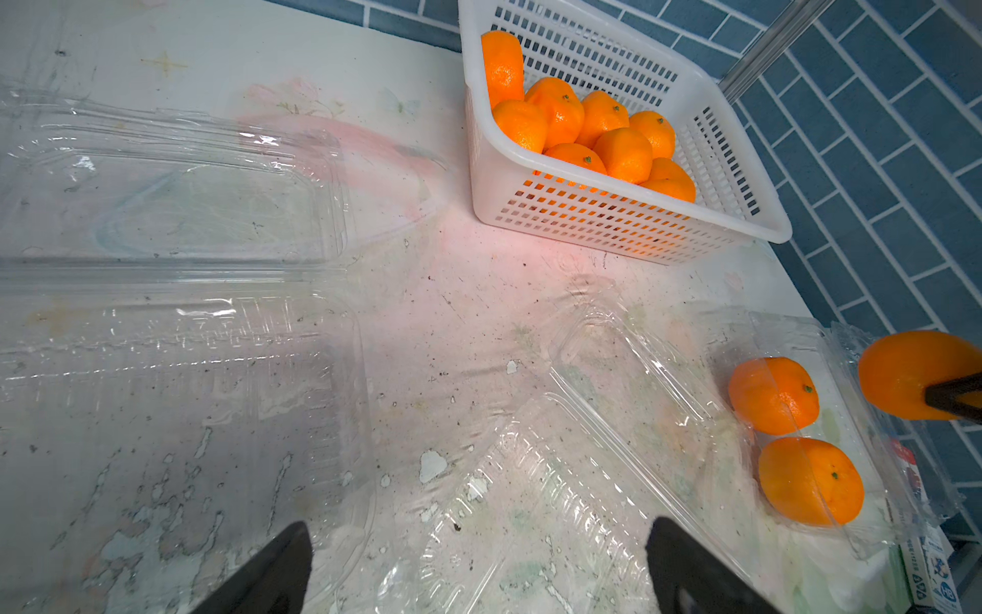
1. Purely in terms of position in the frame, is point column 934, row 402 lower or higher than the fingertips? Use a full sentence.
In the frame, point column 934, row 402 appears higher than the fingertips.
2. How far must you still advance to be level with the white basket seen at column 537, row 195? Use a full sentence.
The forward distance from the fingertips along the tool axis to the white basket seen at column 537, row 195 is 9.5 inches.
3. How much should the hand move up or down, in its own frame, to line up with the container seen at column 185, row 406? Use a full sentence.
The up/down offset of the container seen at column 185, row 406 from the tool axis, in gripper coordinates, is 1.6 inches down.
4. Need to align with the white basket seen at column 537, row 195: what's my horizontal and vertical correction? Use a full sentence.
The lateral and vertical move bringing the gripper in line with the white basket seen at column 537, row 195 is 1.9 inches right and 2.0 inches up.
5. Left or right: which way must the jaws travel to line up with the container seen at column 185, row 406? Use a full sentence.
Relative to the gripper, the container seen at column 185, row 406 is on the left.
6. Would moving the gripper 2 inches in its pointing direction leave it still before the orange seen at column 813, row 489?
yes
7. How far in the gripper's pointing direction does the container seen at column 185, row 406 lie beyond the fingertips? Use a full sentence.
The fingertips would draw even with the container seen at column 185, row 406 after a forward move of 3.9 inches.
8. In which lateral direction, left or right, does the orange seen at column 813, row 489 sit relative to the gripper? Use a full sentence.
To reach the orange seen at column 813, row 489, the hand has to go right.
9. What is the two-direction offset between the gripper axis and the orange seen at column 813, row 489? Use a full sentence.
The sideways and vertical offset from the gripper's axis to the orange seen at column 813, row 489 is 11.4 inches right and 6.4 inches down.
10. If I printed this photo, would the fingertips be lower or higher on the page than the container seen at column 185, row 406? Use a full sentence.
In the photo, the fingertips appear lower than the container seen at column 185, row 406.
